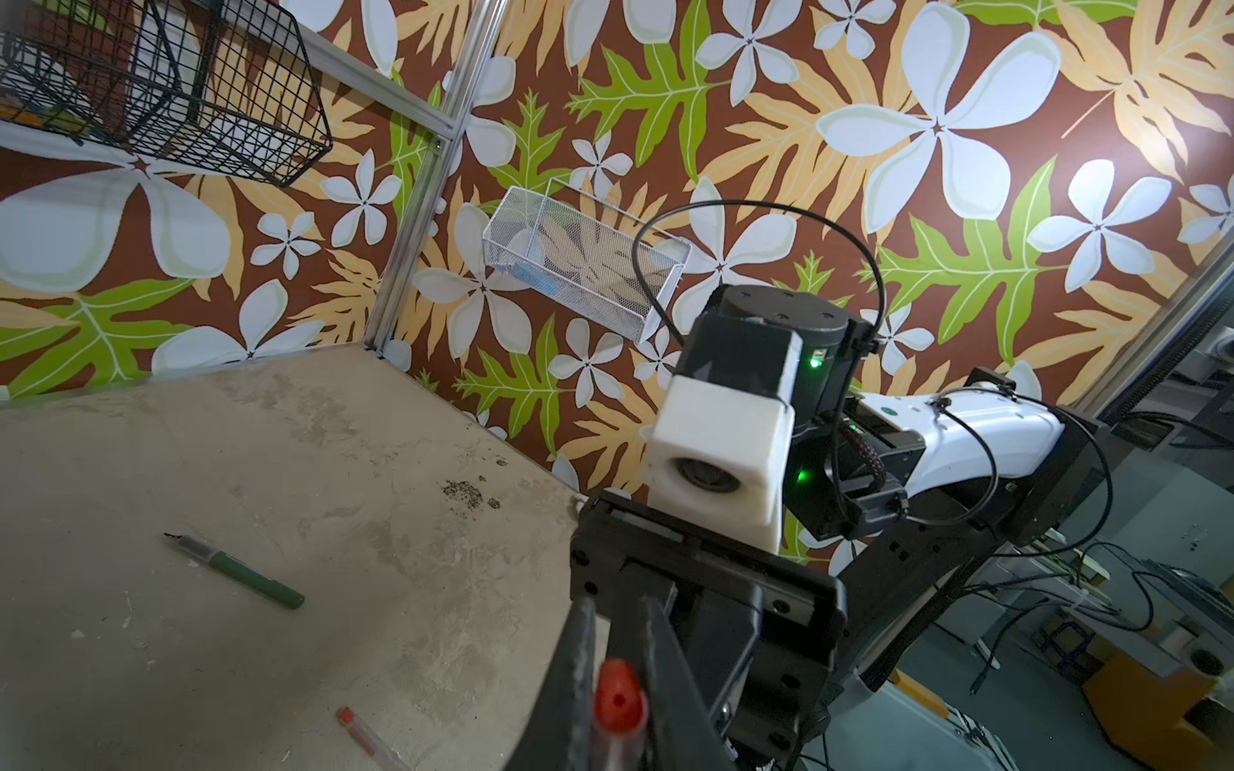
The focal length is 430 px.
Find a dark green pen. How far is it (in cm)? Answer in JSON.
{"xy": [247, 581], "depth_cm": 36.2}
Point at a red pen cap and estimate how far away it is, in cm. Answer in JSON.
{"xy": [621, 693], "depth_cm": 6.8}
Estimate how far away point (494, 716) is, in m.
0.381
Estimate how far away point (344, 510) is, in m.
0.475
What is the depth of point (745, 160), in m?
0.630
